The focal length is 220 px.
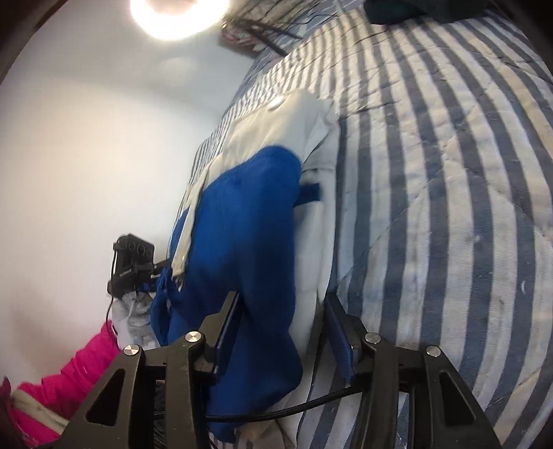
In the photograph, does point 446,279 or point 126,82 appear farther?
point 126,82

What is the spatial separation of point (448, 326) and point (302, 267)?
0.247 ft

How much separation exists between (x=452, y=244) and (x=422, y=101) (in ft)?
0.297

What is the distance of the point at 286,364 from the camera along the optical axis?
0.098m

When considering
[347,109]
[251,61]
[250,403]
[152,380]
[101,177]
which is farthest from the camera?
[251,61]

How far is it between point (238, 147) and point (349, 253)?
0.111 metres

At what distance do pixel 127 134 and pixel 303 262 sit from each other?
795 mm

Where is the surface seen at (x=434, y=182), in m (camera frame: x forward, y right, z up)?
(0.081, 0.074, 0.021)

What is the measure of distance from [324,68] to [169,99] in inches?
28.01

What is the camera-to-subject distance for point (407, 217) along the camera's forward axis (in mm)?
89

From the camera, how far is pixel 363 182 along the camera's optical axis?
0.385ft

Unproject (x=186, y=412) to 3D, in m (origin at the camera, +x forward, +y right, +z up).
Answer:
(0.036, -0.024, -0.049)

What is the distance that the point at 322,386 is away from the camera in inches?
3.60

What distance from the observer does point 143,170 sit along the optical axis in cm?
62.6

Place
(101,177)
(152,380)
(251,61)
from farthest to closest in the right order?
(251,61)
(101,177)
(152,380)

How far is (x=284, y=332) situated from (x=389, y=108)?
0.496 feet

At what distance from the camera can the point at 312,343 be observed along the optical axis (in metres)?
0.106

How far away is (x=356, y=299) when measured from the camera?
0.318 feet

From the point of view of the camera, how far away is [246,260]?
4.14 inches

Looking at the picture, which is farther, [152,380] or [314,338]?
[314,338]

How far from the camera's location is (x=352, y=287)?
101 millimetres

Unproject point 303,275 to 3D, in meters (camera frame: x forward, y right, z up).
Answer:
(0.106, 0.014, -0.025)

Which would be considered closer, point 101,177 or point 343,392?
point 343,392
